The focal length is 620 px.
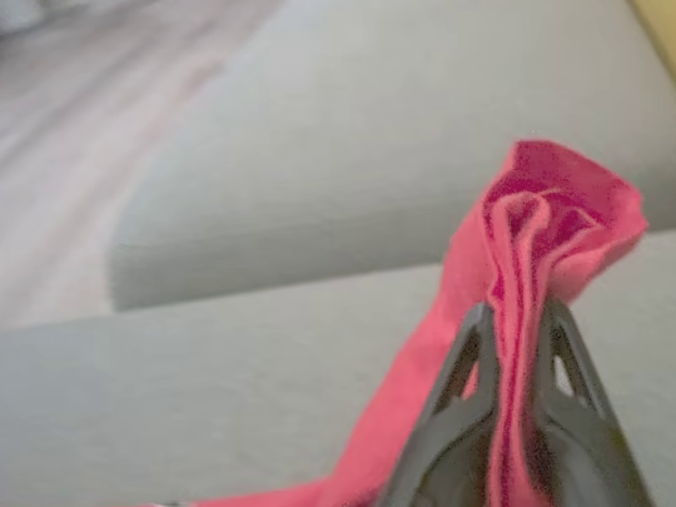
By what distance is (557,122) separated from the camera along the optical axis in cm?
50.2

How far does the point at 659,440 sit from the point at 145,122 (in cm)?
176.8

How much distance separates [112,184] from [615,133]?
1294 mm

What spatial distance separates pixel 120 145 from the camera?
5.698 feet

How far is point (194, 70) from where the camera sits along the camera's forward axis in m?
2.088

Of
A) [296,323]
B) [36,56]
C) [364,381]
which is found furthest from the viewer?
[36,56]

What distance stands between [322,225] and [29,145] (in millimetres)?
1642

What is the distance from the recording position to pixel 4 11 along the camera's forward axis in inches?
122.97

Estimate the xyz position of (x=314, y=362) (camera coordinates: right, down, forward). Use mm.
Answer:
(-11, 56, 330)

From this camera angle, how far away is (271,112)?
65.4 centimetres

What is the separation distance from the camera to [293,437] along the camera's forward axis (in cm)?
28.8

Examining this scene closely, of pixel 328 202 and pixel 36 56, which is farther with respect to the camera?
pixel 36 56

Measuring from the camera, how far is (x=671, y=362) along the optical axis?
25.0 centimetres

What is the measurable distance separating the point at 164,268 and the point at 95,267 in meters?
0.758

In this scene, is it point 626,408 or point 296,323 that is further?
point 296,323

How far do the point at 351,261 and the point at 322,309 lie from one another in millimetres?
147

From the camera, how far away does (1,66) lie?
2.772 m

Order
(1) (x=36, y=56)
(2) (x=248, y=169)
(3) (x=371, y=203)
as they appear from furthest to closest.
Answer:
(1) (x=36, y=56)
(2) (x=248, y=169)
(3) (x=371, y=203)

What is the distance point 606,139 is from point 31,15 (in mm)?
3291

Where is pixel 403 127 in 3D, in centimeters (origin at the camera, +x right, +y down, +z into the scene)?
(5.8, -11.3, 55.6)

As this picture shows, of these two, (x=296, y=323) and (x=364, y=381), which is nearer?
(x=364, y=381)

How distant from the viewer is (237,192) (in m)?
0.572

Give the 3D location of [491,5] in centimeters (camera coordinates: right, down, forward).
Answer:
(18.3, -30.4, 73.8)
